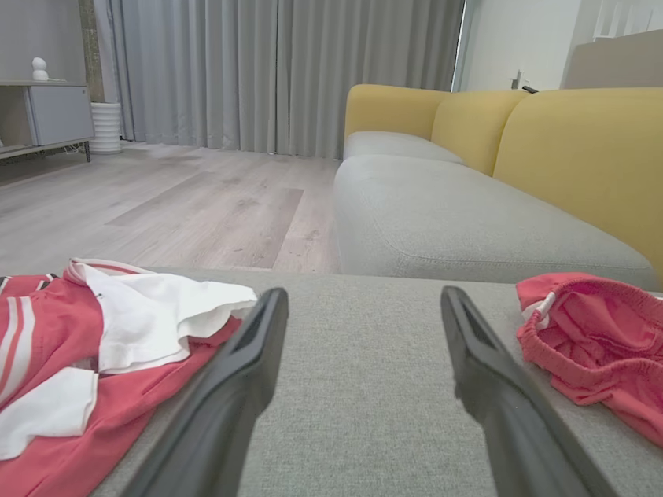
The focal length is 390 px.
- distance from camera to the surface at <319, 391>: 0.253 m.
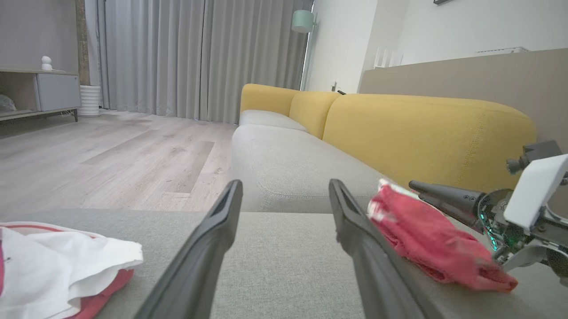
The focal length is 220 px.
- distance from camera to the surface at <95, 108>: 2.493 m.
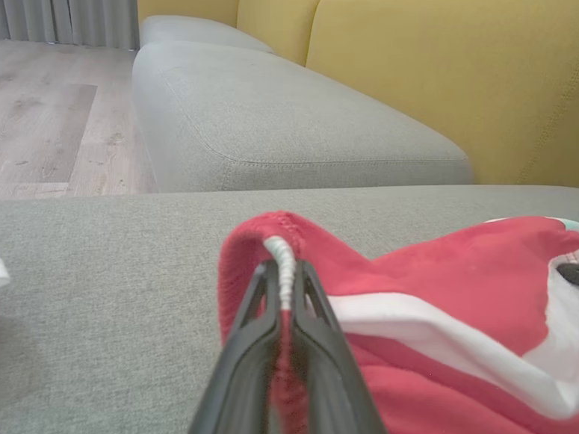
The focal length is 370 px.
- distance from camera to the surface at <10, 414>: 0.132 m.
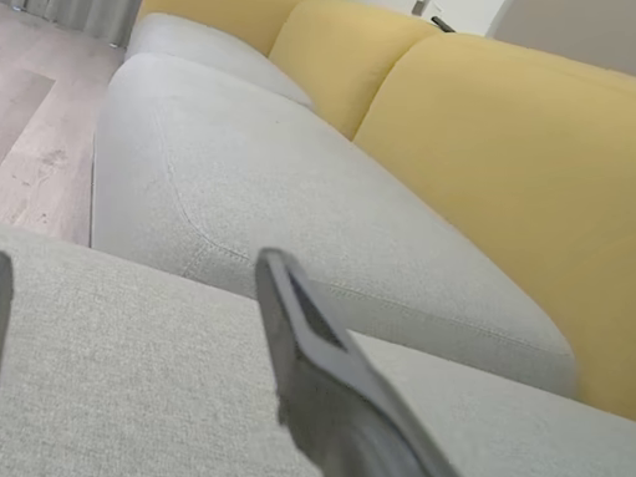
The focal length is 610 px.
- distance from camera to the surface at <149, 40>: 1.927 m.
